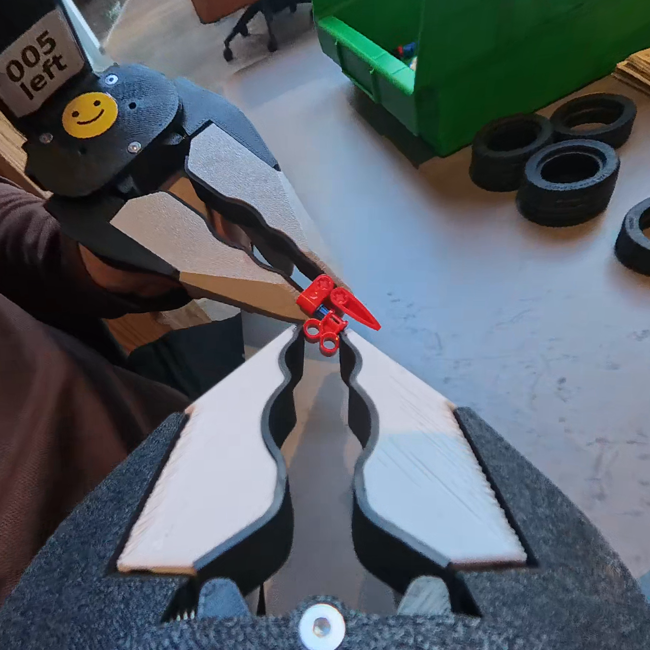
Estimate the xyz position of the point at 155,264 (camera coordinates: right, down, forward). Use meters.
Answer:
(-0.069, -0.023, 0.166)

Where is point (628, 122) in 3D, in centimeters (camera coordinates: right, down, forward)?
(16.5, -10.7, 23.4)

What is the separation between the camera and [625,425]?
15.1cm

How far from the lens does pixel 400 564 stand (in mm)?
65

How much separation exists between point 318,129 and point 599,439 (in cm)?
33.3

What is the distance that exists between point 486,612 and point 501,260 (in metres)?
0.20

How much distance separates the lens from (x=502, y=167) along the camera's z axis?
0.791ft

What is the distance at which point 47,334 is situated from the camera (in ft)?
0.85

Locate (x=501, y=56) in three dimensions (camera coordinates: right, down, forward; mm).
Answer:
(102, -152, 253)

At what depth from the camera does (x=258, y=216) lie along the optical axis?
0.17 m

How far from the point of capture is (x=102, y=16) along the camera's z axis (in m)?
4.58

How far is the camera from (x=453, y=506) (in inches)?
2.71

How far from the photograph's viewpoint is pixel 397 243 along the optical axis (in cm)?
25.6

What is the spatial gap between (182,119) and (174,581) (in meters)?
0.19

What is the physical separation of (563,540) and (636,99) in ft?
1.00

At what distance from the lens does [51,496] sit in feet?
0.59
